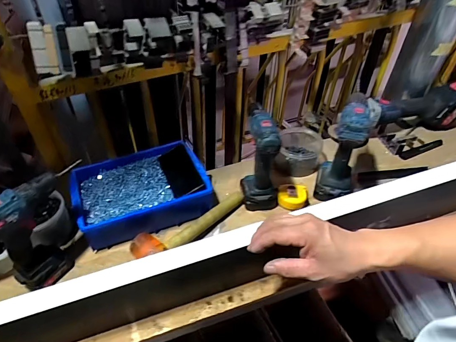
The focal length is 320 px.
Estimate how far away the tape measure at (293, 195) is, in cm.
74.7
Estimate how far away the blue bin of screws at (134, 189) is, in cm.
74.9
